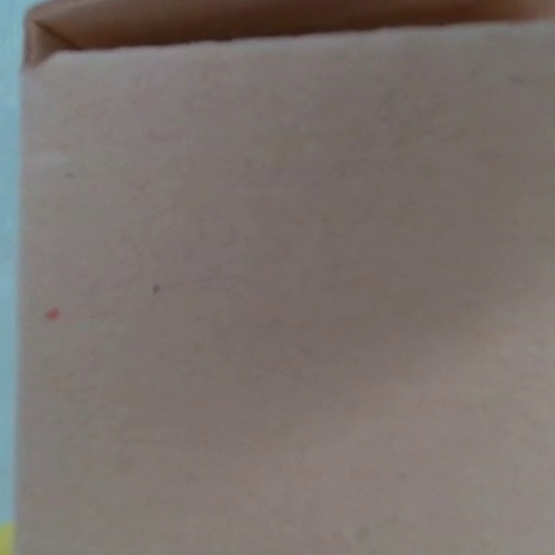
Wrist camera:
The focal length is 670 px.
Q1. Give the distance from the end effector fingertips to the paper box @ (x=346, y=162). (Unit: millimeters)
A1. 69 millimeters.

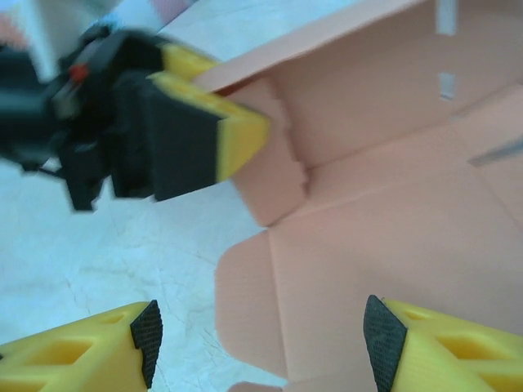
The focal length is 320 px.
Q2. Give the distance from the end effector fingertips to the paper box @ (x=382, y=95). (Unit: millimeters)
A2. 172 millimeters.

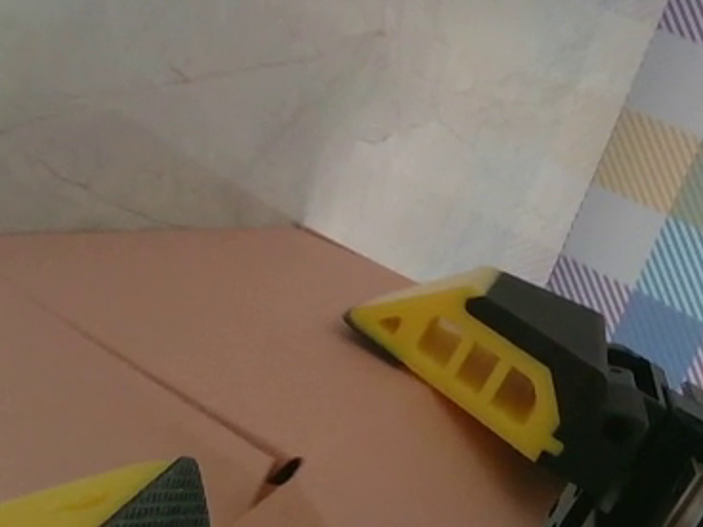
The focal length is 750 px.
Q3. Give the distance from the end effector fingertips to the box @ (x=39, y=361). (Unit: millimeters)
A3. 104 millimeters.

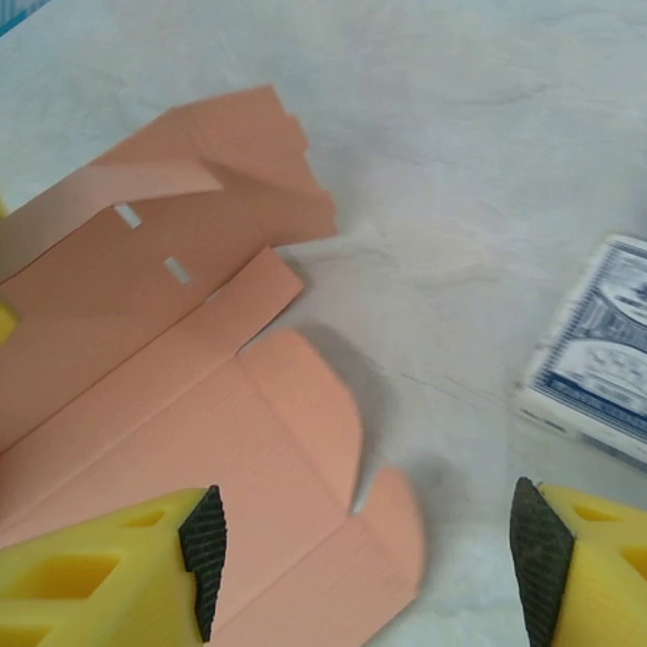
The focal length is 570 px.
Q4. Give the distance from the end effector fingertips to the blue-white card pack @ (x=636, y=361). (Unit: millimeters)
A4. 161 millimeters.

